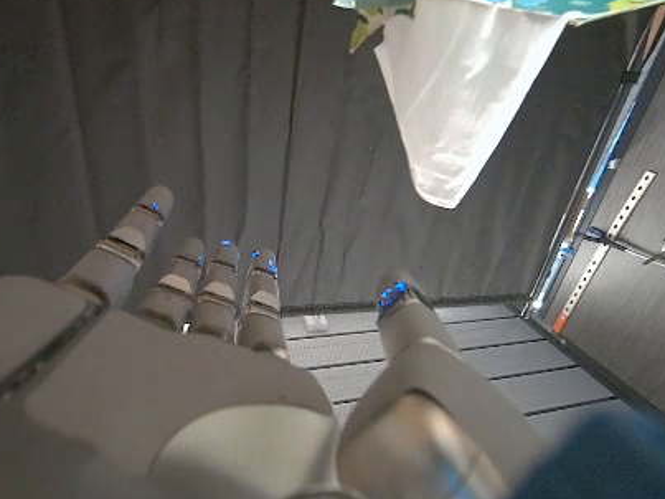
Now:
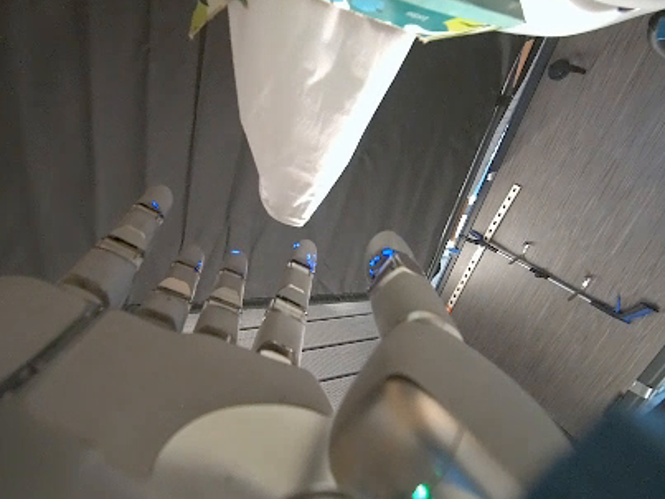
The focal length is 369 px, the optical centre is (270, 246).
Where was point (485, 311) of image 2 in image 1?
[613, 320]
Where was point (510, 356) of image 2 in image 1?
[650, 373]
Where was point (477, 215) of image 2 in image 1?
[597, 210]
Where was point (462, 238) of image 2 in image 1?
[579, 237]
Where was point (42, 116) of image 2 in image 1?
[162, 143]
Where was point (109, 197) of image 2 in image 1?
[215, 210]
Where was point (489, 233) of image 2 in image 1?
[614, 230]
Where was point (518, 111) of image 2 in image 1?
[649, 85]
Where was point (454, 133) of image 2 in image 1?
[568, 119]
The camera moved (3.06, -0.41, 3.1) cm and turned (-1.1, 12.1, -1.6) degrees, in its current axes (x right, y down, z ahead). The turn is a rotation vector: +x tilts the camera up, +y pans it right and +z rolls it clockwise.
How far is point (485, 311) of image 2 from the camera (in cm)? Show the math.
Same point in image 1: (613, 320)
Lens distortion: small
With the camera's turn undone = (613, 320) rotated by (1.1, -12.1, 1.6) degrees = (488, 309)
Shift in x = 488 - 485 = 3 px, too small to triangulate
Depth ~ 211.6 cm
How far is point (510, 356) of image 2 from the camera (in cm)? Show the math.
Same point in image 1: (650, 373)
Lens distortion: small, but non-square pixels can throw off triangulation
Depth ~ 200.2 cm
